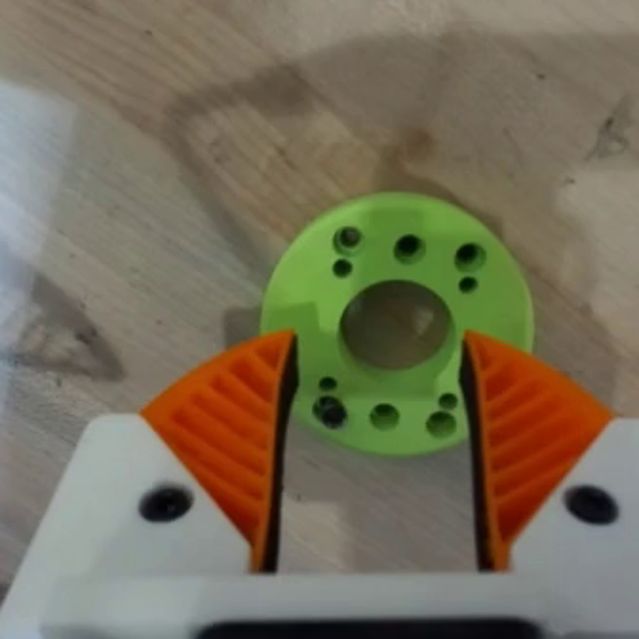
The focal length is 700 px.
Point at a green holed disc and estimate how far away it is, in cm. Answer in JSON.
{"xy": [390, 242], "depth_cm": 22.2}
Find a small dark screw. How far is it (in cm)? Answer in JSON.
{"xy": [592, 506], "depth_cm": 11.5}
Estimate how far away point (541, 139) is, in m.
0.225
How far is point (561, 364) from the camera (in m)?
0.249
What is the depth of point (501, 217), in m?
0.233
